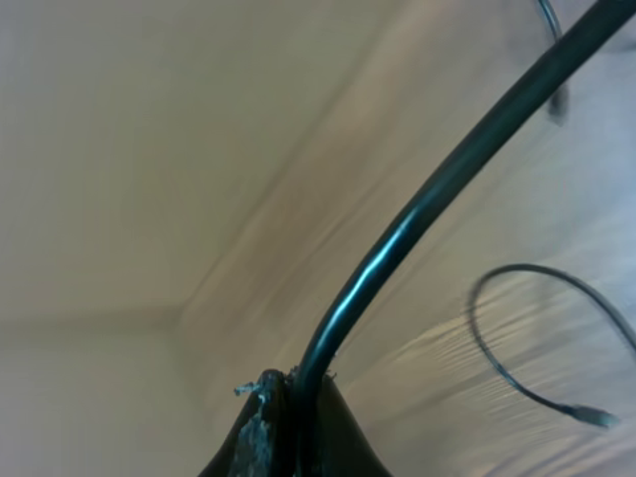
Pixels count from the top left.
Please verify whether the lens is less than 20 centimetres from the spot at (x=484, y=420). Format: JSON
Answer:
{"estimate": false}
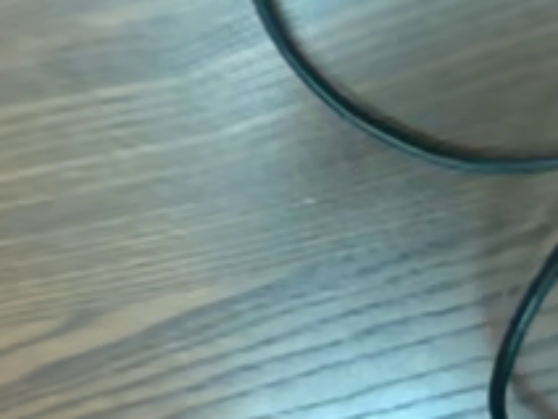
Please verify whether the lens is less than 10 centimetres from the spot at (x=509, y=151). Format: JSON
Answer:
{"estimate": false}
